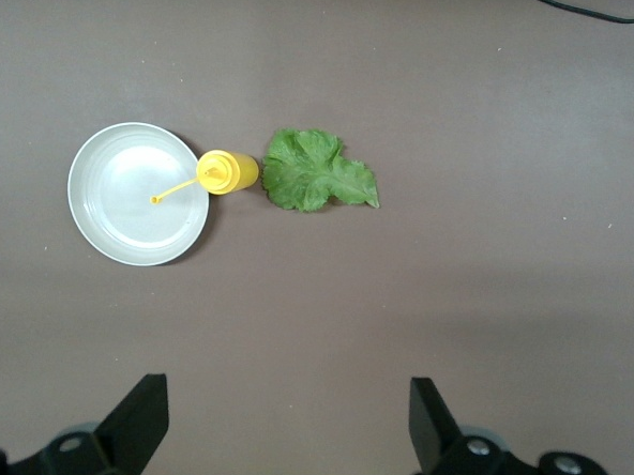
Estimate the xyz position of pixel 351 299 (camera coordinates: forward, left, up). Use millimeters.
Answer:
(608, -51, -90)

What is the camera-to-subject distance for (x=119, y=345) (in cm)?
63.4

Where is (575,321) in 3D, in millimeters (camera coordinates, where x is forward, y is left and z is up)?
(599, -379, -123)

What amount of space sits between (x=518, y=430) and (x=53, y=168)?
798mm

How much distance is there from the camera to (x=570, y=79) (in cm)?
54.8

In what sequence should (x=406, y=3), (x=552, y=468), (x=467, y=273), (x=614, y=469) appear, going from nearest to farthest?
(x=552, y=468) → (x=406, y=3) → (x=467, y=273) → (x=614, y=469)

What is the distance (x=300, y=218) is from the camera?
592 millimetres

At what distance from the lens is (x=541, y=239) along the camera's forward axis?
0.583m

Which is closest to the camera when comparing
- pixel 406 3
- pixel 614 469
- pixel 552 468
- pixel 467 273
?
pixel 552 468

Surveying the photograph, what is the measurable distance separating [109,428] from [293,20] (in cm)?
55.5

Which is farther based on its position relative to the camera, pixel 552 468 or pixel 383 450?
pixel 383 450

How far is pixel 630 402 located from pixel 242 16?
79.2 cm

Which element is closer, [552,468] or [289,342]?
[552,468]

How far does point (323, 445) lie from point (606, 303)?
473mm

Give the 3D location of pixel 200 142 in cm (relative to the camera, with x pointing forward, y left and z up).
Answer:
(58.0, 16.3, 13.3)

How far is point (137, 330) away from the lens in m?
0.629

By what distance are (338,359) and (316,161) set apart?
297mm

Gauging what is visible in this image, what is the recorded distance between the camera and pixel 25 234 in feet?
2.010

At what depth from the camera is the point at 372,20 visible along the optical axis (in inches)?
21.52

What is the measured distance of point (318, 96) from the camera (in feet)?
1.851

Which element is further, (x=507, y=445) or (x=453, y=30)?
(x=507, y=445)

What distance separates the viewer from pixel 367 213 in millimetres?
587

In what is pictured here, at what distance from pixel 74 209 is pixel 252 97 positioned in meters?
0.293
